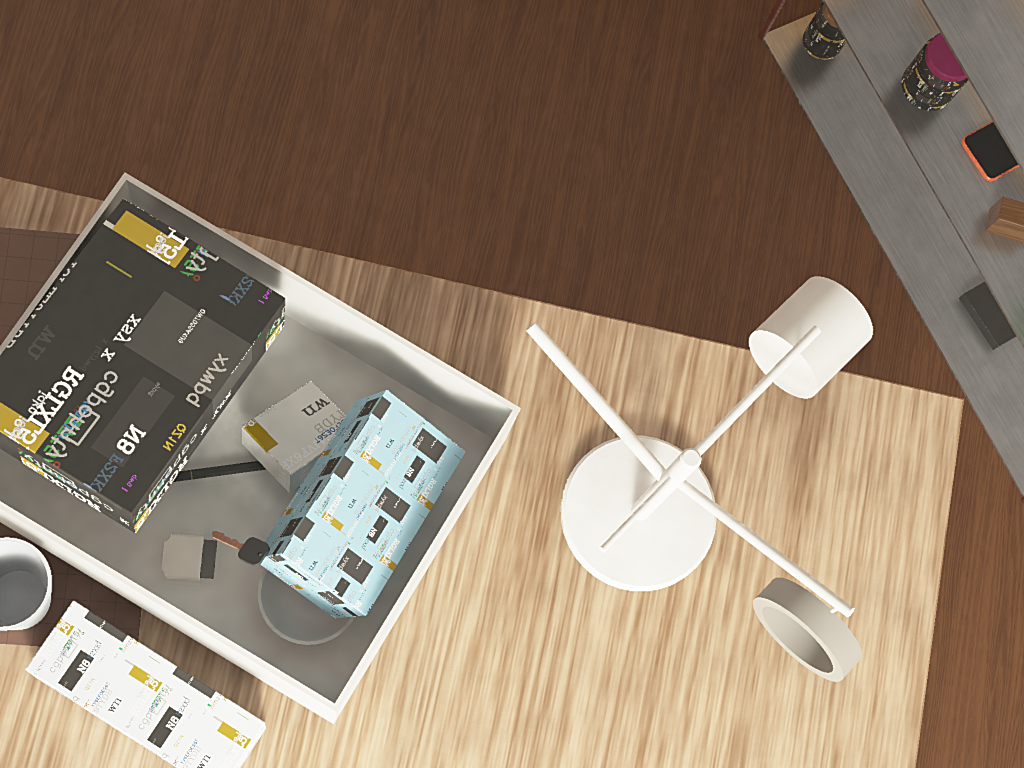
**What's the camera depth reading for point (197, 524) in m? Return JSON.**
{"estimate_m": 1.57}

**how far away is the key located at (247, 549) from the camera in this shot
(in m) Return JSON.**
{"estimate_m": 1.48}

**If I'm looking through this camera, how far away is the mug located at (825, 349) in m? Return JSON.**
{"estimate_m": 1.52}

**Is the camera more than 2.2 m away from the box located at (361, 505)? Return JSON.**
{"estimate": false}

**In this photo, does point (130, 329) lie less than 2.7 m from the point the shot was taken from? Return JSON.**
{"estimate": true}

**Can you tell me whether point (722, 204) or point (416, 318) is closer to the camera? Return JSON.**
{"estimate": "point (416, 318)"}

